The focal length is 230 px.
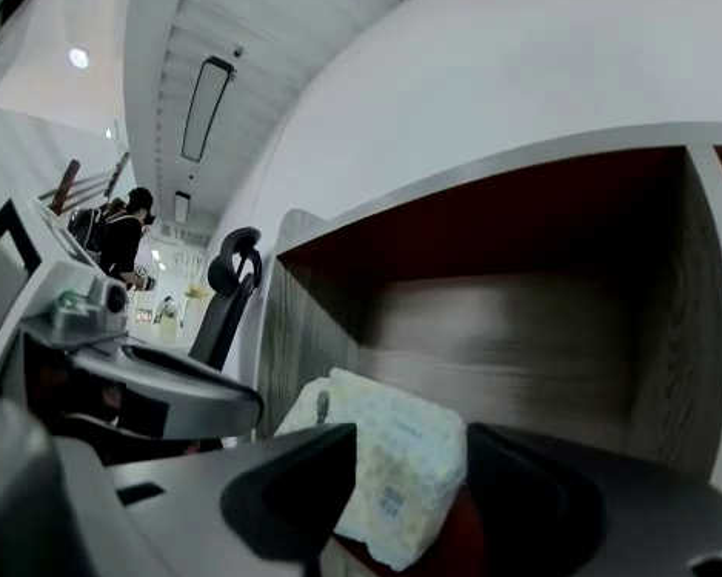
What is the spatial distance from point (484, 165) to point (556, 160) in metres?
0.030

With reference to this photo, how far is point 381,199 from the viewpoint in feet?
0.432

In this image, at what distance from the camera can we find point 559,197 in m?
0.076

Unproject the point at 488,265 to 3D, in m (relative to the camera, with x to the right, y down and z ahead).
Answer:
(0.106, -0.021, 0.176)

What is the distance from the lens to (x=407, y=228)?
14.2 centimetres

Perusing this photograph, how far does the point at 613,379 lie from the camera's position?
98 millimetres

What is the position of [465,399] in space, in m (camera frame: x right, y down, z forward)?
(0.095, 0.103, 0.185)

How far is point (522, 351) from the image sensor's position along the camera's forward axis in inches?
6.21

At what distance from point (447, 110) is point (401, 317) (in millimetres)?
323

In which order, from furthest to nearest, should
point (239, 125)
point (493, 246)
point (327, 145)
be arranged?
1. point (239, 125)
2. point (327, 145)
3. point (493, 246)

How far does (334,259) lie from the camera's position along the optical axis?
23.0cm

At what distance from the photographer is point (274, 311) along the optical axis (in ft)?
0.789

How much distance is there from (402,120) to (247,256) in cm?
54.4

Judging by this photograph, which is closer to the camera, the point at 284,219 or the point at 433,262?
the point at 433,262

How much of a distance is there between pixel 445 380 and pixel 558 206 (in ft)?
0.591

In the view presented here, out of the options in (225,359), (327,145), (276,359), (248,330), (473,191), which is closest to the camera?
(473,191)

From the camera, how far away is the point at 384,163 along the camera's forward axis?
1.246 feet

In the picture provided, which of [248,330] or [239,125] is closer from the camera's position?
[248,330]

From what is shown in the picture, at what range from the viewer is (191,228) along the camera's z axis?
4112 millimetres

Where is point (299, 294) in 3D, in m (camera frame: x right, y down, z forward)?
(-0.068, 0.006, 0.259)

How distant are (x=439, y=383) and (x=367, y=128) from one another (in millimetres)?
524

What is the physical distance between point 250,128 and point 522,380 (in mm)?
2644

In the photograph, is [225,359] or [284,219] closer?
[284,219]
